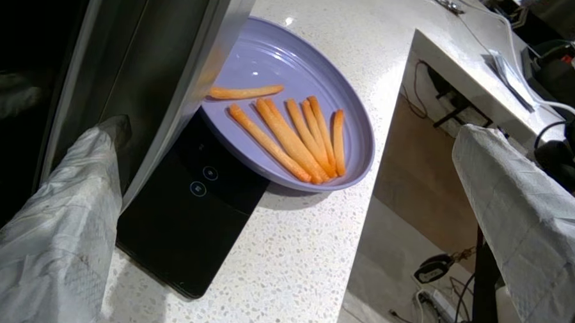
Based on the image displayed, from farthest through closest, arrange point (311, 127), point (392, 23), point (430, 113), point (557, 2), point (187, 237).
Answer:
point (430, 113) > point (557, 2) > point (392, 23) > point (311, 127) > point (187, 237)

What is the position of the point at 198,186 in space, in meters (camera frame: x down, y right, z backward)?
(0.018, -0.063, -0.289)

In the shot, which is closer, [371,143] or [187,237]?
[187,237]

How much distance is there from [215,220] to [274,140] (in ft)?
0.324

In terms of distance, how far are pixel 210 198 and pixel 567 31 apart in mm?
1876

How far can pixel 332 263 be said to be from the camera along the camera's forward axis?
13.13 inches

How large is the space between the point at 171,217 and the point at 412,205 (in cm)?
168.1

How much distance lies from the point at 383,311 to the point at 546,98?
0.855 meters

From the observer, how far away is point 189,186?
28.5 centimetres

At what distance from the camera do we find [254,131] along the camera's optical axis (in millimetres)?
337

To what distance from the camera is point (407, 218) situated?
175.3 centimetres

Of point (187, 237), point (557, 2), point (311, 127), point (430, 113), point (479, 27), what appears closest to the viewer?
point (187, 237)

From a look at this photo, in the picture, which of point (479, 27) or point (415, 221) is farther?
point (415, 221)

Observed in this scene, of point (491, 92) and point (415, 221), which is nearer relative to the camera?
point (491, 92)

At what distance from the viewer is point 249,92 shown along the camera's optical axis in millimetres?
360

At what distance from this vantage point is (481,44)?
903 millimetres

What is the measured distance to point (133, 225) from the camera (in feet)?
0.807

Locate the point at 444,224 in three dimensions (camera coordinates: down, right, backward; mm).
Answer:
(280, 694, -1893)

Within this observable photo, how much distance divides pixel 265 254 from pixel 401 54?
1.516 feet

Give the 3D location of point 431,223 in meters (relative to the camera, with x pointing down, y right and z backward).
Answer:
(0.267, 0.617, -1.839)

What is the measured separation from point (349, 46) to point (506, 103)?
1.275ft

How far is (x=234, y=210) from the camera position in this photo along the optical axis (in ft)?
0.976

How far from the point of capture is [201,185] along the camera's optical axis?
0.291m
